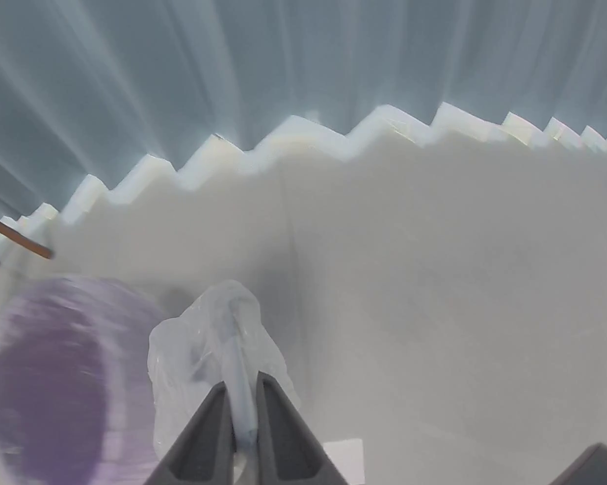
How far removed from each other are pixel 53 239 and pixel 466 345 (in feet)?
3.187

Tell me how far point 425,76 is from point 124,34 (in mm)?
570

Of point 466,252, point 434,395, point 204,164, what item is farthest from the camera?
point 204,164

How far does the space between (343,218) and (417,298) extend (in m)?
0.186

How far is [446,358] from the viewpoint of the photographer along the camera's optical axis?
0.352 m

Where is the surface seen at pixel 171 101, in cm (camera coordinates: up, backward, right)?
(28.4, -41.7, -24.6)

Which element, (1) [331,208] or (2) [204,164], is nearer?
(1) [331,208]

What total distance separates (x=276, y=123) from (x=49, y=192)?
0.624m

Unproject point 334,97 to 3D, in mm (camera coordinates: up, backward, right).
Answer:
(285, -471, 71)

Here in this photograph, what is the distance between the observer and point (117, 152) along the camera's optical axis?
1.587 ft

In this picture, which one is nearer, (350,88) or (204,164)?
(350,88)

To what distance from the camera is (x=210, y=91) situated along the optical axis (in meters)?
0.434

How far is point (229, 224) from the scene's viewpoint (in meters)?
0.478

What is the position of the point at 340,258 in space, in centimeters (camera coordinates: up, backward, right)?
(-2.6, -43.6, 6.4)

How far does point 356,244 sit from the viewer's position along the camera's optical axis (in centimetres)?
44.7

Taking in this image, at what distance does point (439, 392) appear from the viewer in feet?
1.080

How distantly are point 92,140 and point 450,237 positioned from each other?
2.482 feet

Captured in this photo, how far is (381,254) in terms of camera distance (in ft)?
1.429

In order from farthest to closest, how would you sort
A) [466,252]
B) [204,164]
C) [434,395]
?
[204,164] > [466,252] > [434,395]

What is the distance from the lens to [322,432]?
0.311 meters

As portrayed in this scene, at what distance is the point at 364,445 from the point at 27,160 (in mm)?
899

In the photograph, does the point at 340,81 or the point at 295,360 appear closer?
the point at 295,360

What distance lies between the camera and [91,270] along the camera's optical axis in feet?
1.448
